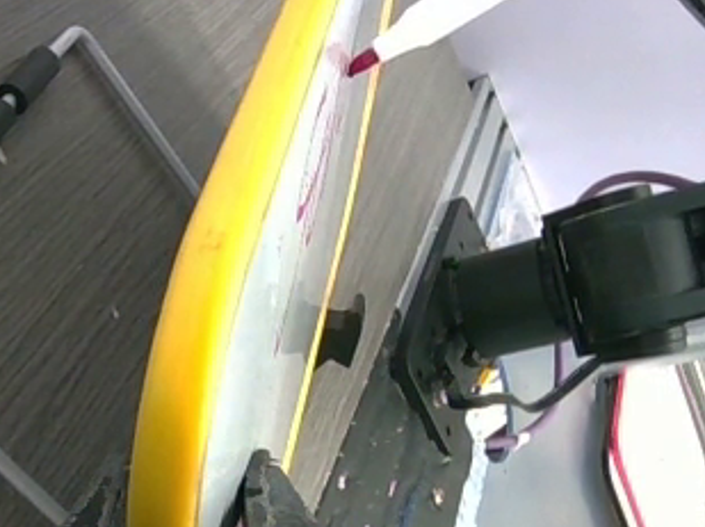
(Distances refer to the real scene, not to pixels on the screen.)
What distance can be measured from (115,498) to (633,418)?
83.3 cm

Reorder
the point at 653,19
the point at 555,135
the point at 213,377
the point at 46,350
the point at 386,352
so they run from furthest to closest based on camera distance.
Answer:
the point at 555,135, the point at 653,19, the point at 386,352, the point at 46,350, the point at 213,377

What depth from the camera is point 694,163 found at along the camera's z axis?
81.7cm

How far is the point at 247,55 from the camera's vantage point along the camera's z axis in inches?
16.53

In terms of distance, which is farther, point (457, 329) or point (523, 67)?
point (523, 67)

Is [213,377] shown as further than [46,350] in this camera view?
No

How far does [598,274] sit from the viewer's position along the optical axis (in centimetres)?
48.6

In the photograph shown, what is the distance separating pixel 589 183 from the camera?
0.848 m

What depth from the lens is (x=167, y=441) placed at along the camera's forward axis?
91 millimetres

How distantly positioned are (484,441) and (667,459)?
19.73 inches

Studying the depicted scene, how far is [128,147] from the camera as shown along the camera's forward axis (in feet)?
1.037

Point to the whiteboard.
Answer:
(249, 215)

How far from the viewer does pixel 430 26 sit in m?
0.179

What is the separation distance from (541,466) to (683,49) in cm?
34.4

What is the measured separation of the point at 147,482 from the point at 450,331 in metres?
0.441

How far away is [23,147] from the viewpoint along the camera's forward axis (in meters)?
0.267

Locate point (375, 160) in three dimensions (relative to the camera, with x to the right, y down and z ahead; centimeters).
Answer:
(1.1, -5.8, 53.1)

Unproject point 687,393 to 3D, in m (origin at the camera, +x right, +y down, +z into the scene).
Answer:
(0.448, 0.179, 1.278)
